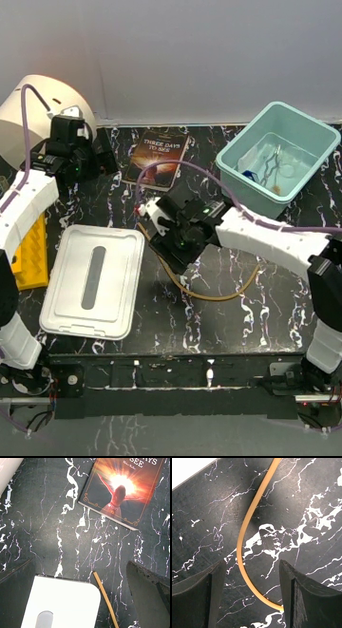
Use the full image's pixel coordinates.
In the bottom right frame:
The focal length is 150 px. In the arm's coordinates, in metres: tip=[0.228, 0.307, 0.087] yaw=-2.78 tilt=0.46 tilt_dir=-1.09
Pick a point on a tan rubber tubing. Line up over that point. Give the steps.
Tan rubber tubing: pixel (241, 543)
Going straight down, the gripper lands at: (256, 536)
Gap right in the image ≈ -0.022 m
Gap up in the image ≈ -0.009 m
Image right, in the arm's axes = (cos(yaw), sin(yaw)) = (cos(-2.78), sin(-2.78)) = (-0.935, -0.354)
Image up, in the arm's axes = (-sin(yaw), cos(yaw)) = (0.354, -0.935)
Move = gap right × image right + gap up × image up = -0.022 × (-0.935, -0.354) + (-0.009) × (0.354, -0.935) = (0.017, 0.016) m
Goal = tip + move = (0.228, 0.307) + (0.017, 0.016) = (0.245, 0.323) m
Distance to move = √(0.017² + 0.016²) = 0.023 m
Lined up before the move (within 0.02 m)? 0.023 ≥ 0.02, so no
